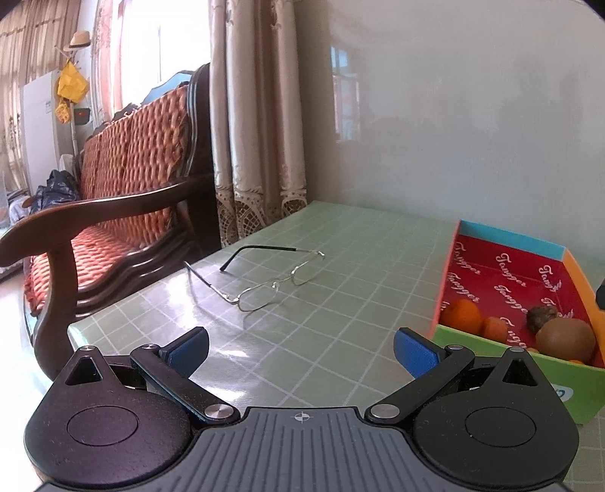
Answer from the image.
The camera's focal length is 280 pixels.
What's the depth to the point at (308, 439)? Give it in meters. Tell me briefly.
Approximately 0.052 m.
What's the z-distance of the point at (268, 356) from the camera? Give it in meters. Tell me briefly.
The point at (268, 356) sits about 0.226 m away.
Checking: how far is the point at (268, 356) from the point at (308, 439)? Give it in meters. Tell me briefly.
Roughly 0.181 m.
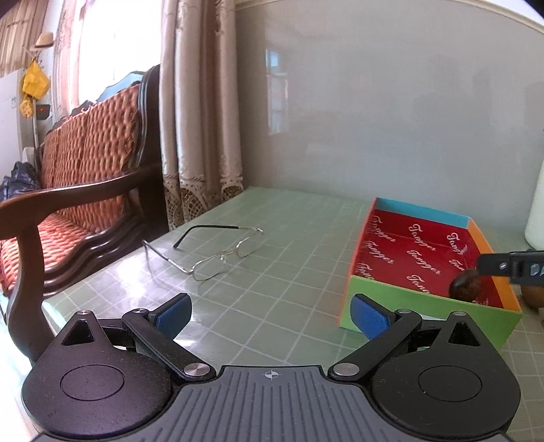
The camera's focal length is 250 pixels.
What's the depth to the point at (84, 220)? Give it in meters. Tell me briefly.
Approximately 0.885 m.
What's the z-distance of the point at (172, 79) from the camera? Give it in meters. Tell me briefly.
The point at (172, 79) sits about 0.526 m away.
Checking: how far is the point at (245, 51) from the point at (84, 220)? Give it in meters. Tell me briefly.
Roughly 0.919 m.
